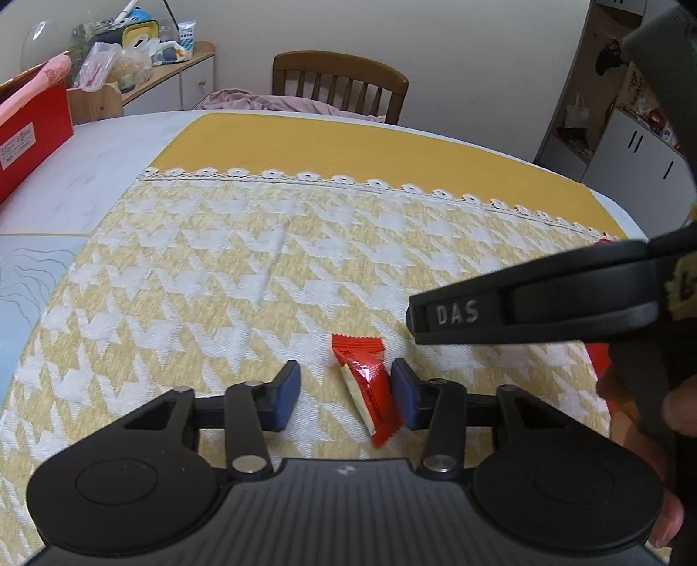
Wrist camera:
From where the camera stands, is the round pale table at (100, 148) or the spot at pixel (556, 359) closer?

spot at pixel (556, 359)

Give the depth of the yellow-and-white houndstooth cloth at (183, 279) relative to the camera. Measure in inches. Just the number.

8.0

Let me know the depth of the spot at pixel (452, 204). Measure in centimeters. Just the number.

31.6

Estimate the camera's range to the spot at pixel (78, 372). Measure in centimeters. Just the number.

14.3

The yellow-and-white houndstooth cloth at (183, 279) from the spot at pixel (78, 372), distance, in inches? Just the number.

3.8

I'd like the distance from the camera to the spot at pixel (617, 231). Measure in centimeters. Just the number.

38.6

